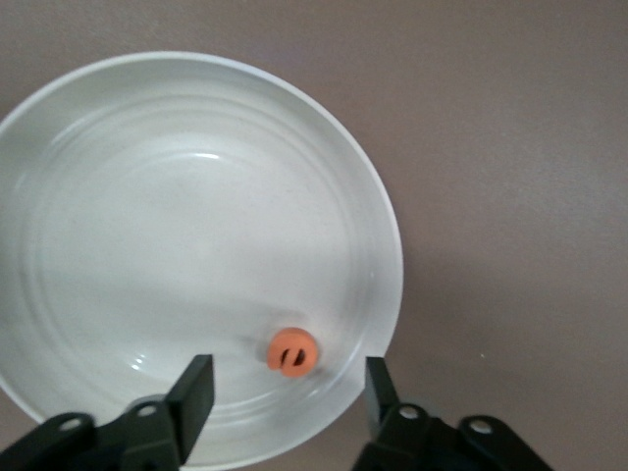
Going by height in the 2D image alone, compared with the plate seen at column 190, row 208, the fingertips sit lower.
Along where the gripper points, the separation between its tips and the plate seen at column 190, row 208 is 31 millimetres.
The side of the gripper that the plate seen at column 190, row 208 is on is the left.
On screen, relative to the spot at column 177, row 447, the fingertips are higher.
